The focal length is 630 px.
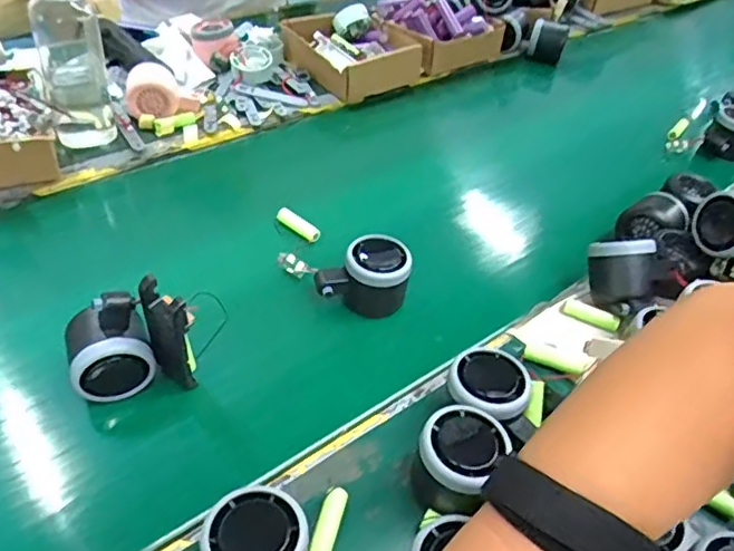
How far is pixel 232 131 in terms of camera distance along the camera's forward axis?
780 mm

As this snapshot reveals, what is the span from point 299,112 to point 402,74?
0.627 feet

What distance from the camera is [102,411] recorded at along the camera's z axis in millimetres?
489

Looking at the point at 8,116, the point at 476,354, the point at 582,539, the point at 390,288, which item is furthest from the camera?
the point at 8,116

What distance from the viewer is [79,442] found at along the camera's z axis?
48.7 cm

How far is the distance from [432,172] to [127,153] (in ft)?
2.12

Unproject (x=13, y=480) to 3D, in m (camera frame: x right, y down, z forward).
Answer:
(-0.261, 0.152, 0.463)

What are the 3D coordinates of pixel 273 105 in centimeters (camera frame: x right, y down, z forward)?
(-12.4, -22.7, 83.3)

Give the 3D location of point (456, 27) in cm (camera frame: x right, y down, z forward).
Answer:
(13.8, -38.2, 96.4)

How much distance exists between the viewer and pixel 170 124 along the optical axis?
2.443 ft

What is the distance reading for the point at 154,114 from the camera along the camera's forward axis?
0.76 m

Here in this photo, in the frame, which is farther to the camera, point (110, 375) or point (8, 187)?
point (8, 187)

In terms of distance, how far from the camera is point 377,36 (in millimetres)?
964

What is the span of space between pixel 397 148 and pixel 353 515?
2.633ft

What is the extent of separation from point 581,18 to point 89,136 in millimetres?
1048

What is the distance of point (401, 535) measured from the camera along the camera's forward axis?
1.349ft

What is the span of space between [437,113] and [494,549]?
0.93m

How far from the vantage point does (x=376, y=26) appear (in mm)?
973

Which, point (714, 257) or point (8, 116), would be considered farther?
point (8, 116)

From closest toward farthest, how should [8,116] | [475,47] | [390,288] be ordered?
1. [390,288]
2. [8,116]
3. [475,47]

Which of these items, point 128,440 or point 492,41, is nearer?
point 128,440

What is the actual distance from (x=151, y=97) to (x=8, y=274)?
0.27 meters

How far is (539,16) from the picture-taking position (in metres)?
1.09
